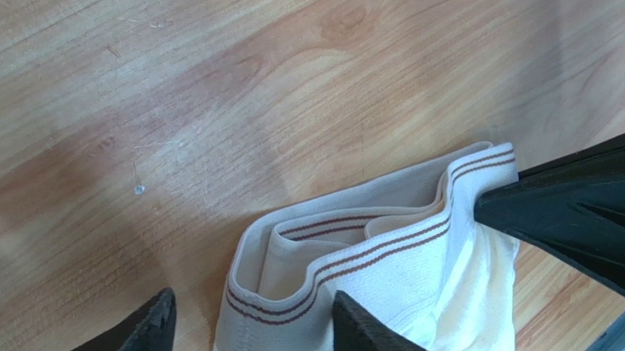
The approach-axis offset between the TCP and the cloth at (384, 241) is 1.6 cm.
The cloth at (384, 241) lies to the gripper's right.
